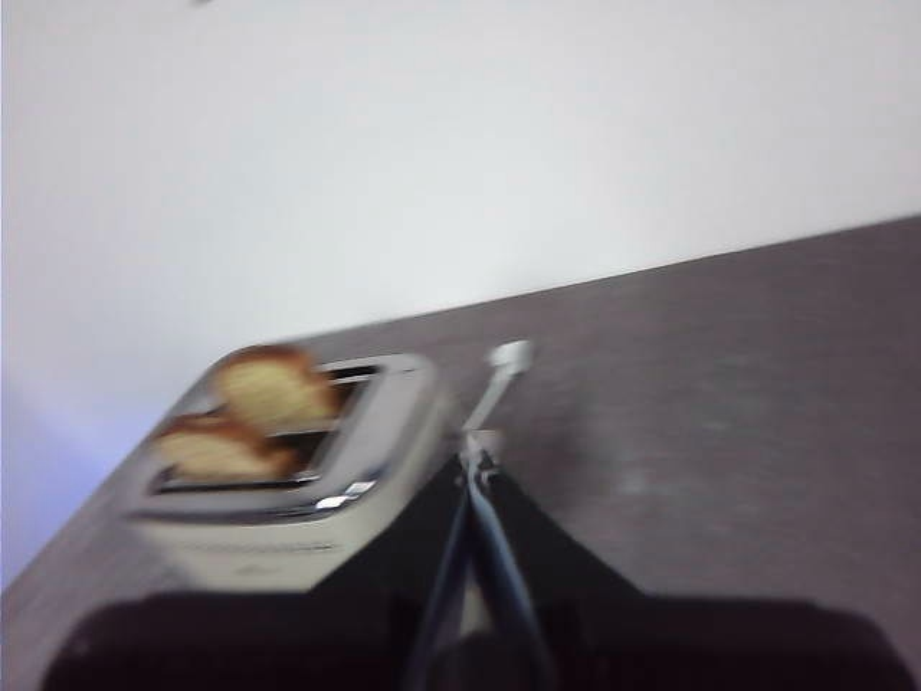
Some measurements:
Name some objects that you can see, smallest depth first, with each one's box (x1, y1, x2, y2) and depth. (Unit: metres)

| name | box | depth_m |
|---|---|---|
| white toaster | [124, 354, 459, 592] | 0.423 |
| bread slice | [154, 415, 298, 482] | 0.439 |
| bread slice | [212, 346, 338, 435] | 0.491 |

